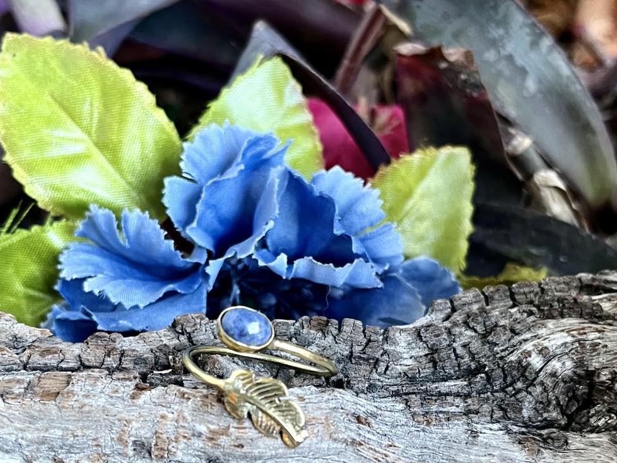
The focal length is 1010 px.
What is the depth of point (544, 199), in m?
0.168
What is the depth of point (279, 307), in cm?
14.5
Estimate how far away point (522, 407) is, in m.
0.125
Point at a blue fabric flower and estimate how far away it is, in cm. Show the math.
Location: (244, 249)
Edge pixels: (60, 258), (446, 270)
Apparent span = √((446 - 60)² + (270 - 258)²) = 386 px
Physical span ≈ 5.3 cm
Distance = focal length · physical span / apparent span = 1010 · 5.3 / 386 = 13.9 cm
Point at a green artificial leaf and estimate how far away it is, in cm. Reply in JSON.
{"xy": [80, 129], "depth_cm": 14.2}
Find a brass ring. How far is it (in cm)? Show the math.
Location: (251, 386)
Edge pixels: (217, 319), (305, 437)
Apparent span = √((305 - 217)² + (437 - 319)²) = 147 px
Physical span ≈ 1.7 cm
Distance = focal length · physical span / apparent span = 1010 · 1.7 / 147 = 11.7 cm
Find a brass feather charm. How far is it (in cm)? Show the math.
Location: (264, 405)
Edge pixels: (227, 378), (306, 437)
Apparent span = √((306 - 227)² + (437 - 378)²) = 99 px
Physical span ≈ 1.2 cm
Distance = focal length · physical span / apparent span = 1010 · 1.2 / 99 = 12.2 cm
